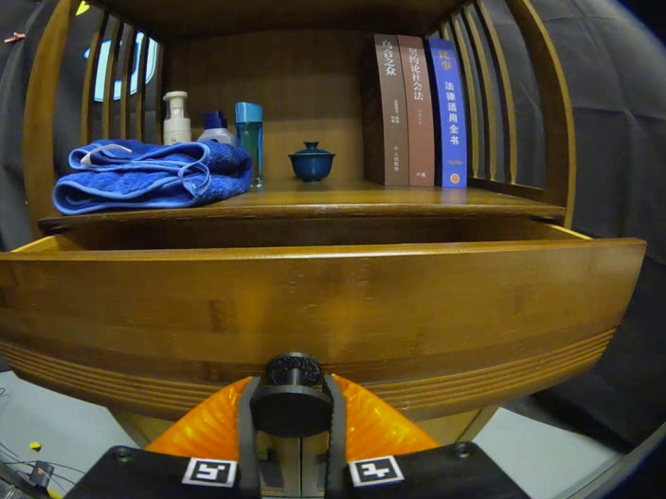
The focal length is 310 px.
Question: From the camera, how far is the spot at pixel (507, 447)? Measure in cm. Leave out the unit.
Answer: 26.7

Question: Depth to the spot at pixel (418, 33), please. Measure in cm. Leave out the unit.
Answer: 47.0

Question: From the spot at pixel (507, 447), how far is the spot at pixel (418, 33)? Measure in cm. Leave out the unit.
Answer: 81.8

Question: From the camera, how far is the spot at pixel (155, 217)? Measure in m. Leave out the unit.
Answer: 0.219

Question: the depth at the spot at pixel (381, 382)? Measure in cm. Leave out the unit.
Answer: 15.3

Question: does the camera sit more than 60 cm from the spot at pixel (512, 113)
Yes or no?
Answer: No.

